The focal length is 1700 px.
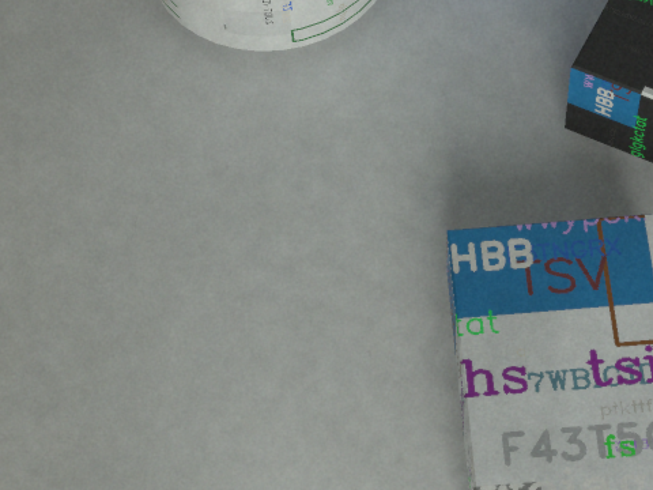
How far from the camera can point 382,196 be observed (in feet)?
1.814

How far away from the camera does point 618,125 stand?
54.4 centimetres

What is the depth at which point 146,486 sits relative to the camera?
1.664ft

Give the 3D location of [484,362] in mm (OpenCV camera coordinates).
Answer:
(46, 34, 489)

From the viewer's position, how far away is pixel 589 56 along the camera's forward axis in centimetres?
53.2

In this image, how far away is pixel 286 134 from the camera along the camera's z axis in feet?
1.862

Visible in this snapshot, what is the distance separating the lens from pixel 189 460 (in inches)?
20.10

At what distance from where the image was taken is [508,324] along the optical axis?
494mm

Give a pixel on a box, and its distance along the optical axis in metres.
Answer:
[576,385], 0.483 metres

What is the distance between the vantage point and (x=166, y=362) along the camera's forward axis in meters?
0.528

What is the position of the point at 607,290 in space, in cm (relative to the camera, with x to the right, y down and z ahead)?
(8.3, 1.3, 49.8)
